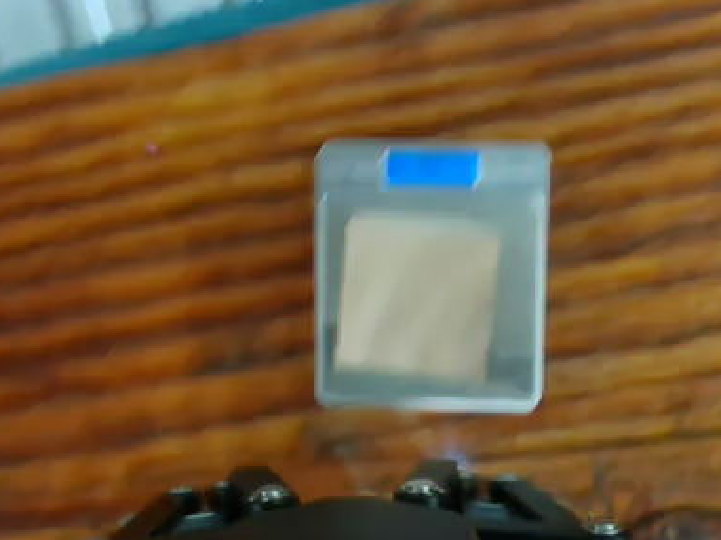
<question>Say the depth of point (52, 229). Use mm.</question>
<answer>417</answer>
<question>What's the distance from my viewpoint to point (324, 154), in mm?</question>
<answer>404</answer>
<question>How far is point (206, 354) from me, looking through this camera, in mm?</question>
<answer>423</answer>
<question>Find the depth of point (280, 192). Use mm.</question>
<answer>409</answer>
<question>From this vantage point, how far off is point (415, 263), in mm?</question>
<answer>407</answer>
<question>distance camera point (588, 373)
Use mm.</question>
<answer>414</answer>
